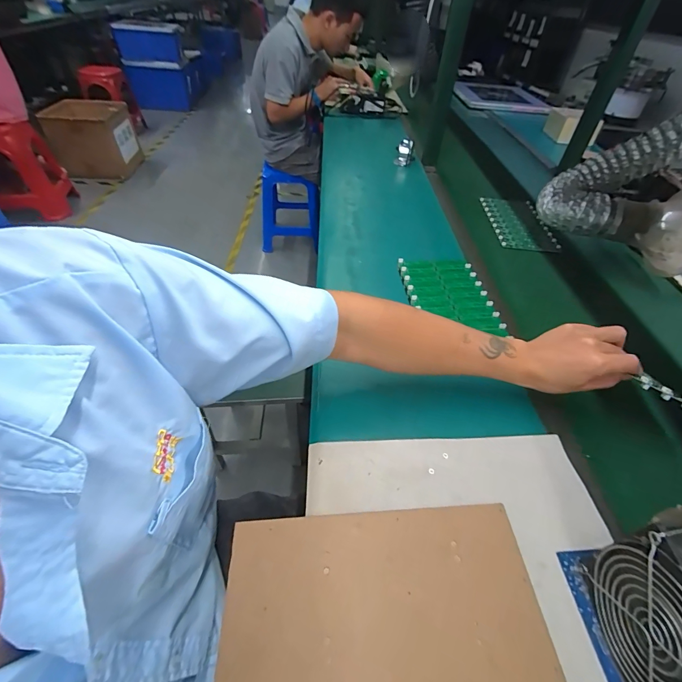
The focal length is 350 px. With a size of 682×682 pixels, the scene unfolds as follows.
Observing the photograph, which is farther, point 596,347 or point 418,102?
point 418,102

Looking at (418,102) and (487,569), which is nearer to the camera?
(487,569)

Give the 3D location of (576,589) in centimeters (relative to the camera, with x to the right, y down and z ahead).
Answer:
(22.5, 23.5, 32.4)

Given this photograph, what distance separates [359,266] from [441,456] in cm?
42.1

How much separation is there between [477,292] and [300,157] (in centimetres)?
138.5

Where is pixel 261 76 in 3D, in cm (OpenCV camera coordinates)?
(-32.6, -112.1, 151.5)

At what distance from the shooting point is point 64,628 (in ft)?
0.66

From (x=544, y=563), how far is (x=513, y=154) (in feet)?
4.41

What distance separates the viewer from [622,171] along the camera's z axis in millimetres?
665

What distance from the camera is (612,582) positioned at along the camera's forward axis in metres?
0.29

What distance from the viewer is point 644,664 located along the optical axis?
26.0cm

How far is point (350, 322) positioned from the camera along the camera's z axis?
384mm

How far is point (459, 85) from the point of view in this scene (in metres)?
1.87

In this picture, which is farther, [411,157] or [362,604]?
[411,157]

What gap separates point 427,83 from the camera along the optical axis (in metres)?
1.44

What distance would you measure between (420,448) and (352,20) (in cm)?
169.1

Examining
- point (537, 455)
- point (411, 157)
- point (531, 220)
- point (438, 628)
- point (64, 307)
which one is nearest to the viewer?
point (64, 307)

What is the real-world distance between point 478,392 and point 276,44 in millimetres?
1570

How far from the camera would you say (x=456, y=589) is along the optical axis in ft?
1.06

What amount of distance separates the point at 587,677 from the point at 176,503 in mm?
367

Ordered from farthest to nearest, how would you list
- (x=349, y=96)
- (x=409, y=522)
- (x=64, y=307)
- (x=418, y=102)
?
(x=418, y=102)
(x=349, y=96)
(x=409, y=522)
(x=64, y=307)

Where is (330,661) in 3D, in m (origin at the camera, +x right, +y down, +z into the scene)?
(-0.007, 0.262, 0.294)

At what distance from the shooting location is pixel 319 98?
1.51 m
